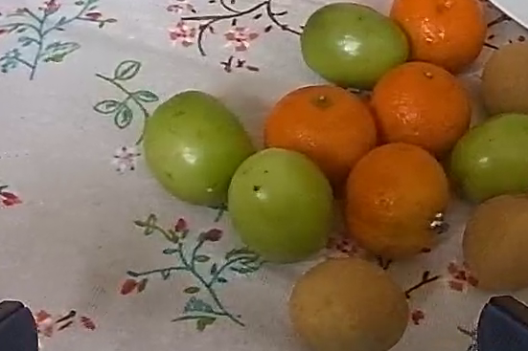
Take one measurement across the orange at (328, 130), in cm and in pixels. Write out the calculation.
Actual size: about 2.9 cm
Edges: (277, 101), (366, 152)
Apparent size = sqrt((366 - 277)^2 + (152 - 101)^2) = 103 px
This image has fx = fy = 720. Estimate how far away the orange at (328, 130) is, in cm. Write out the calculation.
Depth = focal length * actual size / apparent size = 720 * 2.9 / 103 = 20.3 cm
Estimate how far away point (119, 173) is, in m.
0.214
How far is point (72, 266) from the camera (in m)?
0.192
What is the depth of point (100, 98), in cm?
23.2
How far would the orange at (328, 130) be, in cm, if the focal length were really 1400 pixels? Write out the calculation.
Depth = focal length * actual size / apparent size = 1400 * 2.9 / 103 = 39.4 cm
